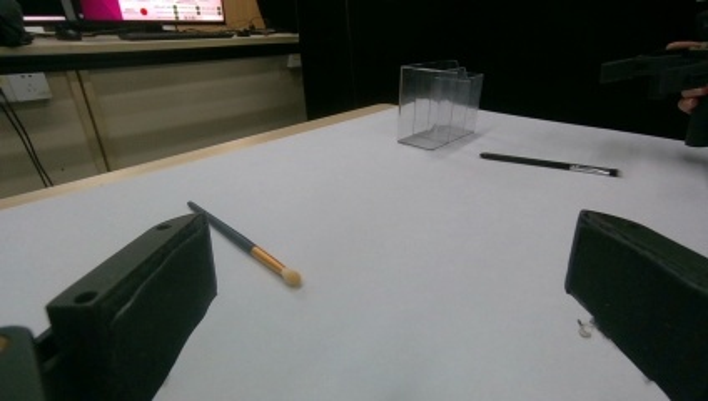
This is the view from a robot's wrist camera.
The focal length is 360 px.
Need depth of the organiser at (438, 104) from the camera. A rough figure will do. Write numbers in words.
Forty-five centimetres
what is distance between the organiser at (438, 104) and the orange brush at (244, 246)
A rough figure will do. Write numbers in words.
Thirty centimetres
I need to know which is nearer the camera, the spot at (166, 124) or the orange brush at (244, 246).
The orange brush at (244, 246)
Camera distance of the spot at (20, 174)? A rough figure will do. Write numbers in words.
One hundred sixteen centimetres
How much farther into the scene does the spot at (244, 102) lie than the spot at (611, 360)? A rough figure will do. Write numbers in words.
One hundred fifty-one centimetres
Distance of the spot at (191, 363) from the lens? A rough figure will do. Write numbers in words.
Eighteen centimetres
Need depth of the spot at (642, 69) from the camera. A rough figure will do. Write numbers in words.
Forty-one centimetres
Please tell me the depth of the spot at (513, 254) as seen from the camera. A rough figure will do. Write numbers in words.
Twenty-seven centimetres
